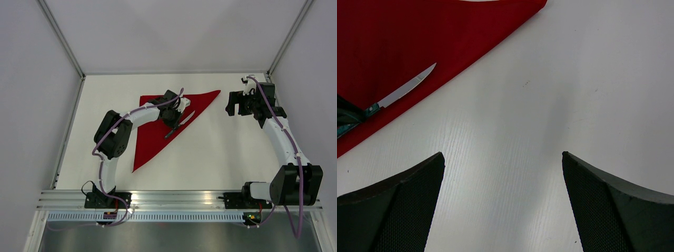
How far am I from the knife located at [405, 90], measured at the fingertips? The knife located at [405, 90] is located 26.8 cm from the end effector's fingertips.
